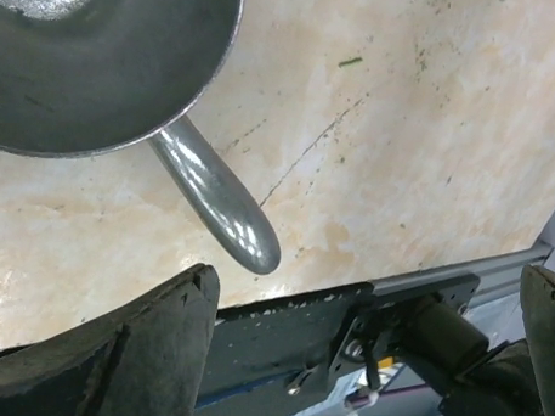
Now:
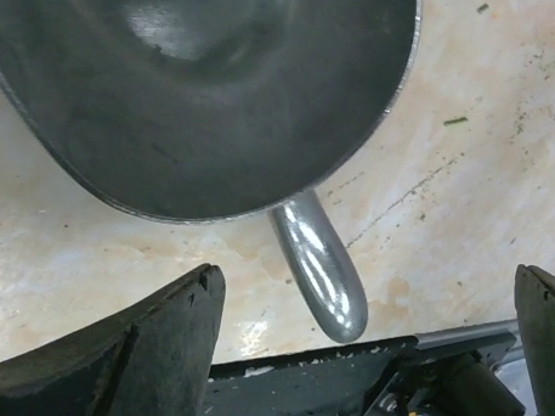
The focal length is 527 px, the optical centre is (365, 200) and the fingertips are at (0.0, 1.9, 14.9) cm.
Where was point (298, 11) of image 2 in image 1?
out of view
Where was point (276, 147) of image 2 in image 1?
[148, 89]
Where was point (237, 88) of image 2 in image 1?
[105, 41]
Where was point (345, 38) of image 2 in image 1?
out of view
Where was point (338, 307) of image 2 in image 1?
[245, 238]
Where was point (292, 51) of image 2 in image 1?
[147, 1]
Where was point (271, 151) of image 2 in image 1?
[143, 93]
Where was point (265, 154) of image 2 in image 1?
[138, 96]
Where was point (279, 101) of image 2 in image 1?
[146, 48]
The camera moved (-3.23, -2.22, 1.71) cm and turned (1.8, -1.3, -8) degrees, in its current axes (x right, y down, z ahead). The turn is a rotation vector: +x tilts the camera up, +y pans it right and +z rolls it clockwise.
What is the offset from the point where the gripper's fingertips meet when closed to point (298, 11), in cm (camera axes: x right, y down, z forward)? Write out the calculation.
Same point in image 1: out of view, so can't triangulate
Depth by eye ≈ 13.5 cm
Right of the camera = (x - centre x) × depth / focal length = (298 - 365) × 13.5 / 527 = -1.7 cm
Down from the camera = (y - centre y) × depth / focal length = (11 - 200) × 13.5 / 527 = -4.8 cm
From the fingertips = (right, down, depth) - fingertips = (-1.7, -4.8, 13.5) - (0.0, 1.9, 14.9) = (-1.7, -6.7, -1.4) cm
Would closing now pinch that exact spot? no
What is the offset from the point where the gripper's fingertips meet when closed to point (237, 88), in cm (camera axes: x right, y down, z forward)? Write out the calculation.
Same point in image 1: (105, 41)
Lens distortion: small
Without the rotation = (105, 41) rotated by (-1.8, 1.3, 8) degrees = (145, 27)
Parallax in x = 145 - 237 = -92 px
Pixels from centre = 145 - 365 = -220 px
Depth = (focal length × move right - pixels from centre × move ahead) / parallax = (527 × (-3.23) - (-220) × 1.71) / (-92) = (-1702.21 - (-376.2)) / (-92) = -1326.01 / (-92) = 14.4 cm
Right of the camera = (x - centre x) × depth / focal length = (237 - 365) × 14.4 / 527 = -3.5 cm
Down from the camera = (y - centre y) × depth / focal length = (88 - 200) × 14.4 / 527 = -3.1 cm
From the fingertips = (right, down, depth) - fingertips = (-3.5, -3.1, 14.4) - (0.0, 1.9, 14.9) = (-3.5, -5.0, -0.5) cm
Would closing now pinch that exact spot? no
